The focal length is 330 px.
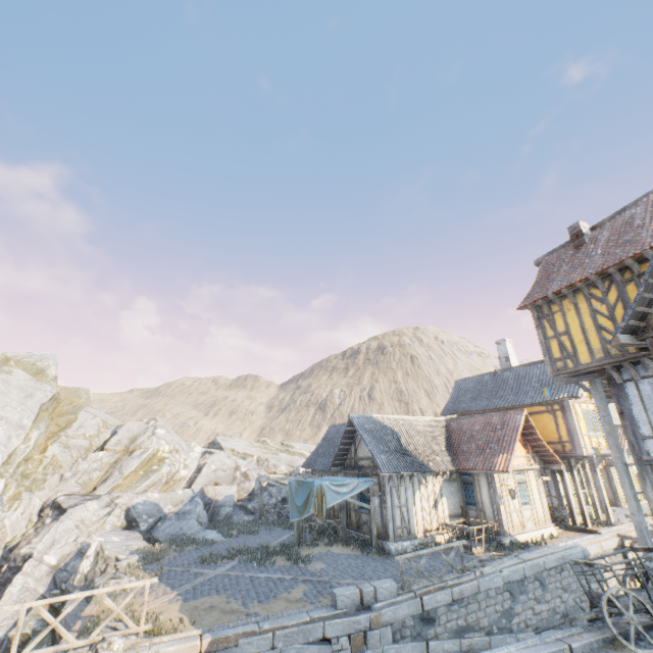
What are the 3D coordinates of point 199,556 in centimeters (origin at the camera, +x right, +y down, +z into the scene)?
(-596, 1079, 1531)

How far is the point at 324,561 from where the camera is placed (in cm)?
1416

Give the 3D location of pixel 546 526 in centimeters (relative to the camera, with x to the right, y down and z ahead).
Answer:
(1170, 1067, 1738)

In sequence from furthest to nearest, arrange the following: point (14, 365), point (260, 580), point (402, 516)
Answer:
point (14, 365) → point (402, 516) → point (260, 580)

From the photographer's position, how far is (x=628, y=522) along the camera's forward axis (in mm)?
18719

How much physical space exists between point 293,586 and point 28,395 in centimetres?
2333

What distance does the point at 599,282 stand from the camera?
36.9 ft

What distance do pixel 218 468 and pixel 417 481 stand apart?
1735 cm

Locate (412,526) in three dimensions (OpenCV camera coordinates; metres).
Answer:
(4.27, 9.92, 16.16)

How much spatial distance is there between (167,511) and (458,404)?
21598mm

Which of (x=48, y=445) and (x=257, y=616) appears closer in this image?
(x=257, y=616)

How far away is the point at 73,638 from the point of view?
304 inches

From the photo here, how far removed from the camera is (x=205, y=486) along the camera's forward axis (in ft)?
81.8

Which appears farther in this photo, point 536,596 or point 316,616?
point 536,596

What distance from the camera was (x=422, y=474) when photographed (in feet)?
57.3

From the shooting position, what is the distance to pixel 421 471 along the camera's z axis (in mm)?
16906

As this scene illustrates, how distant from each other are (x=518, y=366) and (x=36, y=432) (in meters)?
33.8

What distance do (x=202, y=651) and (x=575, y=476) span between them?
67.1 feet

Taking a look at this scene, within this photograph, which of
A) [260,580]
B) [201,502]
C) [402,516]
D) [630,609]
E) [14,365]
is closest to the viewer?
[630,609]

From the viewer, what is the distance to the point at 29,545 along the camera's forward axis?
677 inches

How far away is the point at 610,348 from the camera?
1090cm

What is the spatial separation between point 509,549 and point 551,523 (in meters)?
6.16

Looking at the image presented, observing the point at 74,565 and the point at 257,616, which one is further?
the point at 74,565
